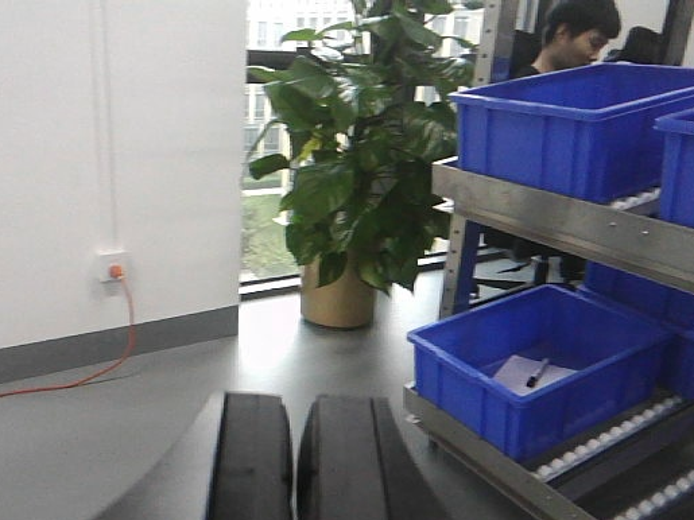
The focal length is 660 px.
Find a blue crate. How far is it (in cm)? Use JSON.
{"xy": [519, 329], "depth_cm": 177.9}
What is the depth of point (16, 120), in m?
1.86
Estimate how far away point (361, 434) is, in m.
0.10
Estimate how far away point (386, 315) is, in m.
2.63
